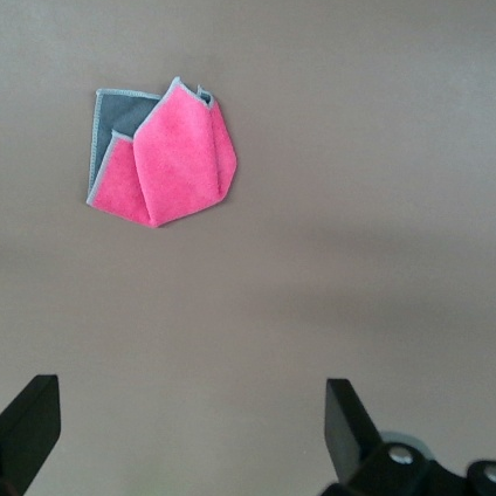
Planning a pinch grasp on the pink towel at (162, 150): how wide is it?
~6.5 in
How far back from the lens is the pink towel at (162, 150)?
~19.8 in
